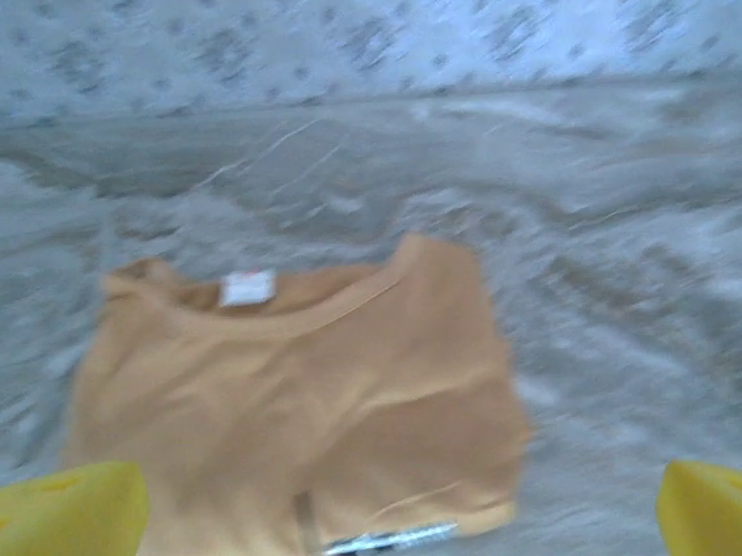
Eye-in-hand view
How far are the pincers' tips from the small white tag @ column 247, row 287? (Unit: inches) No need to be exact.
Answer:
The fingertips are 8 in from the small white tag @ column 247, row 287.
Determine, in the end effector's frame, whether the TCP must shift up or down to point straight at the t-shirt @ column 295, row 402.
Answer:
For pointing at the t-shirt @ column 295, row 402, the required vertical shift in gripper coordinates is down.
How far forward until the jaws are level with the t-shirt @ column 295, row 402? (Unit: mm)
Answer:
138 mm forward.
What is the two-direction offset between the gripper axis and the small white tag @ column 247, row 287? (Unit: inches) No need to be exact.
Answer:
Aligning the claw with the small white tag @ column 247, row 287 in the tool frame takes 3 in left and 2 in down.
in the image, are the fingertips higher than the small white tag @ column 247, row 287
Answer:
No.
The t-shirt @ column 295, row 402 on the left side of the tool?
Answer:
yes
